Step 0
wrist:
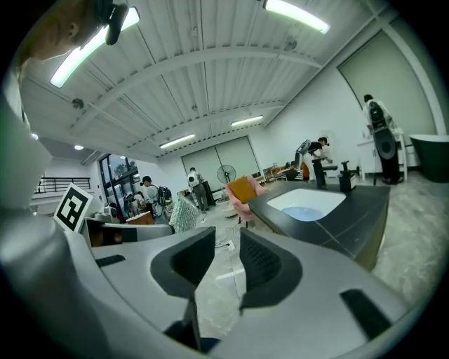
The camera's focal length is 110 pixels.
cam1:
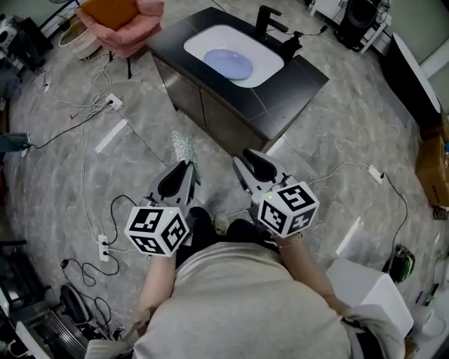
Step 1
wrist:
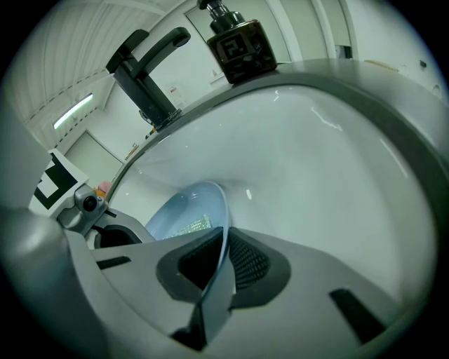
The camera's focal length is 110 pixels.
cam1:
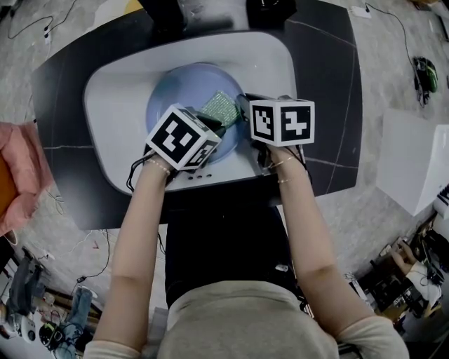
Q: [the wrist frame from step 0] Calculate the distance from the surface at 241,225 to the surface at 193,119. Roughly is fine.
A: It's about 3.0 m.
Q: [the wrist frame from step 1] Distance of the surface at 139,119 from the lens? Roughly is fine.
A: Approximately 2.6 m.
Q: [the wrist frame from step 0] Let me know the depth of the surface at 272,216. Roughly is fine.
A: 0.5 m, roughly.
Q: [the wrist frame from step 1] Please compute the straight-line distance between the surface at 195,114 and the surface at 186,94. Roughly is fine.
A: About 2.8 m apart.
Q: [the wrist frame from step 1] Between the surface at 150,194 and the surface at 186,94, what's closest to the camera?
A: The surface at 150,194 is closer.
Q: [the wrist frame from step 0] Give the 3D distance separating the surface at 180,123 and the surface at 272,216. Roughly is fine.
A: Close to 3.3 m.
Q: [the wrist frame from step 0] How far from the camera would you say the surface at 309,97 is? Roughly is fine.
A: Maybe 2.1 m.
